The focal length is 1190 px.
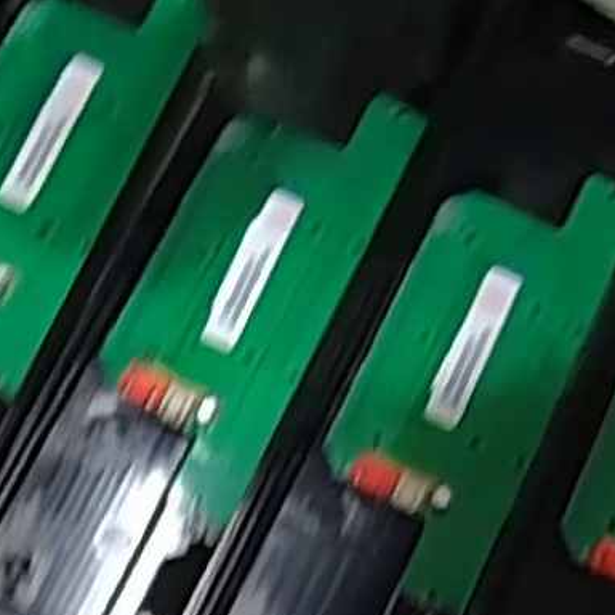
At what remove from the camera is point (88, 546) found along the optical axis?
0.33m

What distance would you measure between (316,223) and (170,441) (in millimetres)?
78

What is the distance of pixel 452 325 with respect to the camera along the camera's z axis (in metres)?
0.35

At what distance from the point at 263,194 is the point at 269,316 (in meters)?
0.04

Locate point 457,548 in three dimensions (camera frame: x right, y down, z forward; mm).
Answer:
(41, 67, 325)

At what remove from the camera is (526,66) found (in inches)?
15.22

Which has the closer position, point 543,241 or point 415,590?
point 415,590

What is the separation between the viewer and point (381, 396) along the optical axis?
13.32 inches

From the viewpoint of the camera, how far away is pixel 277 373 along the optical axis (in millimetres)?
337

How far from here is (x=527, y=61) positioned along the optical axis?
0.39m

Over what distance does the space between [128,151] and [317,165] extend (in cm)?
5.6

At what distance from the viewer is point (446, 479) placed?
0.33m

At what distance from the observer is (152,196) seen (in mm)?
358

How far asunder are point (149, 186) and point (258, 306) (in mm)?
51

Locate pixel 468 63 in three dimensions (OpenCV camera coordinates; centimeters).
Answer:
(5.0, -7.6, 38.5)

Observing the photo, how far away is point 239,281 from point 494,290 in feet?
0.24

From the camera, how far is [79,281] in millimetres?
350

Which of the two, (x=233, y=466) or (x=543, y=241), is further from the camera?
(x=543, y=241)

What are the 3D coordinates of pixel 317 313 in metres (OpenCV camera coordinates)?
(0.003, 0.002, 0.346)

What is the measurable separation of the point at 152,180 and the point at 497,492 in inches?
5.39
